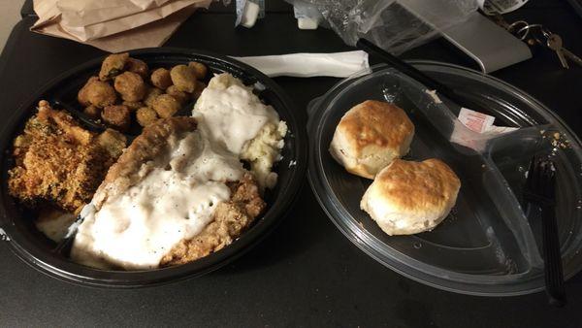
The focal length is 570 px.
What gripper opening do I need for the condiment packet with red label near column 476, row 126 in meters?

0.039

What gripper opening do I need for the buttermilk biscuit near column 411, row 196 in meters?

0.066

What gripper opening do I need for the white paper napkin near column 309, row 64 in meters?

0.026

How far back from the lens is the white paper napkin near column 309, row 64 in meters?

0.632

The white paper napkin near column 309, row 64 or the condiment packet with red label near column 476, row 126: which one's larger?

white paper napkin

